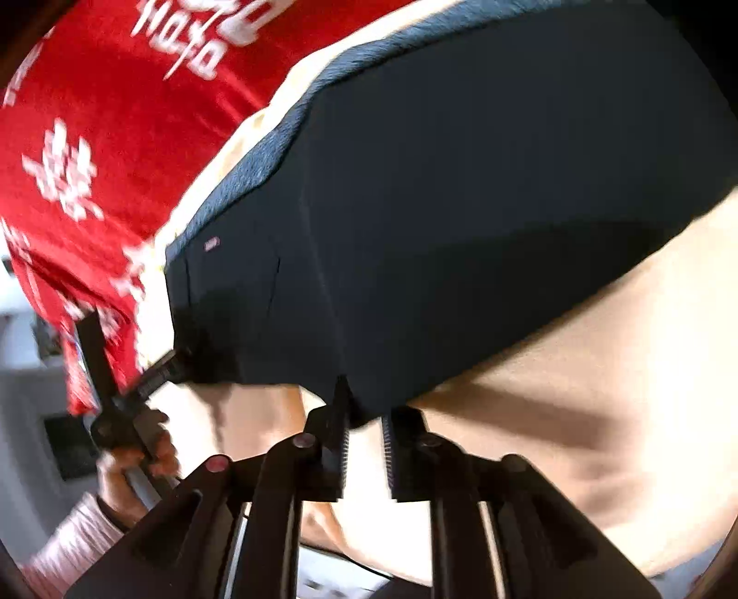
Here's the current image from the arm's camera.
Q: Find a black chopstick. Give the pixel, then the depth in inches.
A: I can't spot any black chopstick.
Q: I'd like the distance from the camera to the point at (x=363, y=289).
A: 5.6 in
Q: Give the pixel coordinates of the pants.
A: (x=461, y=208)
